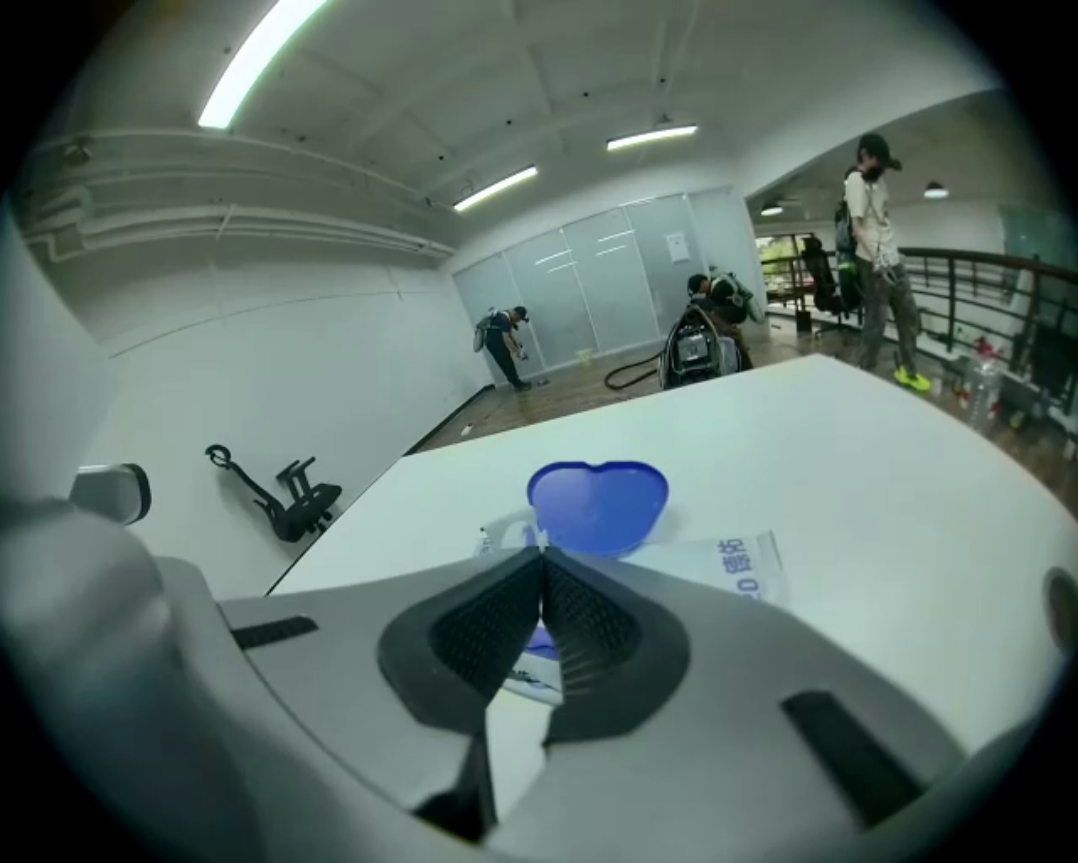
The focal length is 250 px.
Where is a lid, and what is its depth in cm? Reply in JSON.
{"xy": [598, 503], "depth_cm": 18.8}
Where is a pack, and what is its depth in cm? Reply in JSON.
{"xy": [738, 567], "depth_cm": 11.2}
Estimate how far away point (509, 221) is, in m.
3.485
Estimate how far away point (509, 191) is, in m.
3.237
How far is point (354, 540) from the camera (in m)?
0.305
